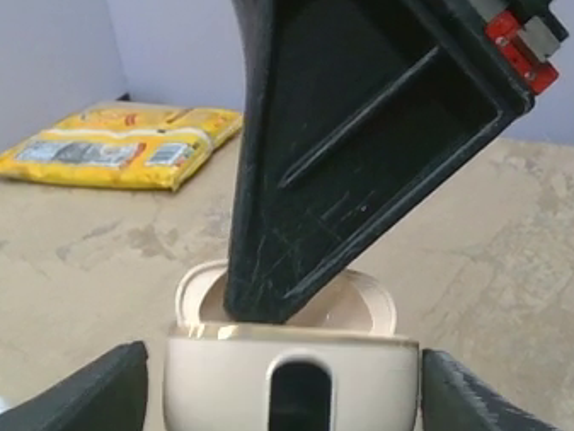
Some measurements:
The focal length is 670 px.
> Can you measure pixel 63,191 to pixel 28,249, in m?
around 0.112 m
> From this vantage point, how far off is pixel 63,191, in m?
around 0.699 m
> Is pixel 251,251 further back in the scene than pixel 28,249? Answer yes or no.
no
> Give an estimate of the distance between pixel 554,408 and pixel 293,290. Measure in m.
around 0.278 m
